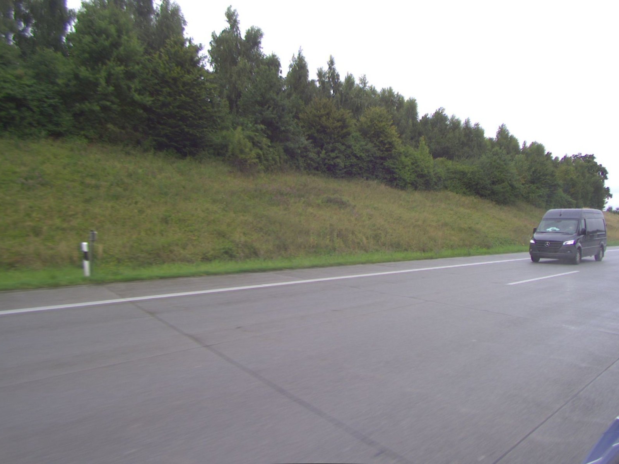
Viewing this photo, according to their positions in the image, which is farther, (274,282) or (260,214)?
(260,214)

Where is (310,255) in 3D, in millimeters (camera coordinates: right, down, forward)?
(67, 1120, 19080)

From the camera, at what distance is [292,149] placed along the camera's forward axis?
3221 cm

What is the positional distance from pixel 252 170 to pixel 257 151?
1.81 meters

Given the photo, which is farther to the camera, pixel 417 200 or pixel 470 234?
pixel 417 200

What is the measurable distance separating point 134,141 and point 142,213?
988 cm

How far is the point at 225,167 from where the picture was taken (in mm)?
26097

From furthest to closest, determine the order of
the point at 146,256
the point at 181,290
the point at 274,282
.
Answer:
the point at 146,256
the point at 274,282
the point at 181,290

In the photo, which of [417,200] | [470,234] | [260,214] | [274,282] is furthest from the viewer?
[417,200]

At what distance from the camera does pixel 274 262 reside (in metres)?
14.7

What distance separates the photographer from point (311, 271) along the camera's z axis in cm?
1295

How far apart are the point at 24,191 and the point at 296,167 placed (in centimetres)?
1988

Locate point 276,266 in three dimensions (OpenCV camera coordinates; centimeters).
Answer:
(-116, 119, 1373)

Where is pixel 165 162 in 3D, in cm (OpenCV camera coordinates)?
(-918, -428, 2469)

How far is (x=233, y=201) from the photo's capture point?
22.3 metres

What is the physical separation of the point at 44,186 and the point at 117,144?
27.4 feet

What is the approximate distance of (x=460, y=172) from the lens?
4674cm

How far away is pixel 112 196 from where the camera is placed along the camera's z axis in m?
18.0

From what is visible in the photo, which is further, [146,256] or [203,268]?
[146,256]

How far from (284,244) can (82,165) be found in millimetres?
10932

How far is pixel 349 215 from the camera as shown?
998 inches

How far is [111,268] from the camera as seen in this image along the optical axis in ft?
36.2

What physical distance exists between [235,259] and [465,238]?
1996 centimetres
